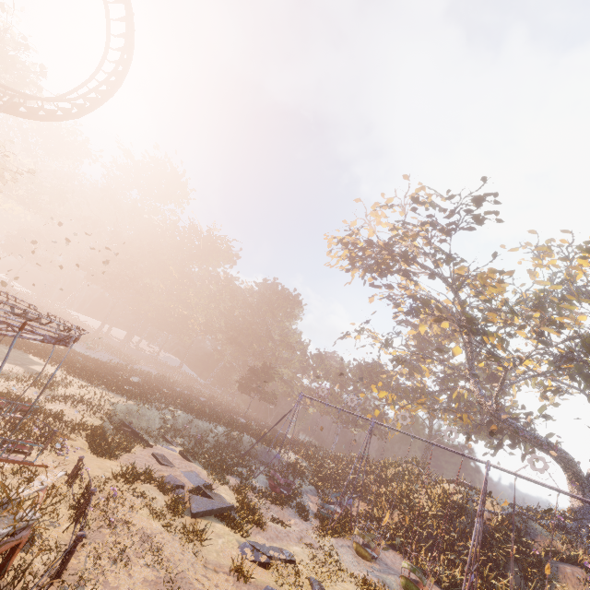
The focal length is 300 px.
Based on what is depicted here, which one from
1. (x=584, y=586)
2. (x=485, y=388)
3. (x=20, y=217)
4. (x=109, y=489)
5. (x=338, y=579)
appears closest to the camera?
(x=109, y=489)

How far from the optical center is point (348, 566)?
12922 millimetres

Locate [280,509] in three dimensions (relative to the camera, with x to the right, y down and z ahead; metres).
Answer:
(-0.80, 11.99, 16.50)

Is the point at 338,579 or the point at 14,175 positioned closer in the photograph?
the point at 338,579

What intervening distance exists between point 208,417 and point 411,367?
3127 centimetres

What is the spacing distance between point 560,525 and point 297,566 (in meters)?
21.6

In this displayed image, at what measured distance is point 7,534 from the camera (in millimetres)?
4762

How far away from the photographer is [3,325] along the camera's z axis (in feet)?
94.9

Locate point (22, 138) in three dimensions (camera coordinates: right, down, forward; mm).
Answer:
(-41757, -23952, 45219)

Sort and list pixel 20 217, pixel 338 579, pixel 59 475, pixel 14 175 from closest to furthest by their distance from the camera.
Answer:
pixel 59 475, pixel 338 579, pixel 14 175, pixel 20 217

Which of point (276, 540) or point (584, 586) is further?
point (584, 586)

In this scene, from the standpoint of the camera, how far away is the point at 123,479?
33.9ft

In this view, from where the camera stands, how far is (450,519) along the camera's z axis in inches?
722

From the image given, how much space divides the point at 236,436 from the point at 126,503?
64.7 ft

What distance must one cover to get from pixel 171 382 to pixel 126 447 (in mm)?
34375

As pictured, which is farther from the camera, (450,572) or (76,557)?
(450,572)

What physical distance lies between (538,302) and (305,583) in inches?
1065

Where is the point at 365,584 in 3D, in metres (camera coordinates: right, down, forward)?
(2.67, 10.94, 11.16)

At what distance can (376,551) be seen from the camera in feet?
49.1

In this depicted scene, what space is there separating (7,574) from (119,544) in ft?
8.01

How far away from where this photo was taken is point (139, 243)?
209 ft

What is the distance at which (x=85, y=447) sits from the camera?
11633 millimetres

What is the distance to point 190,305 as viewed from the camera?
2842 inches
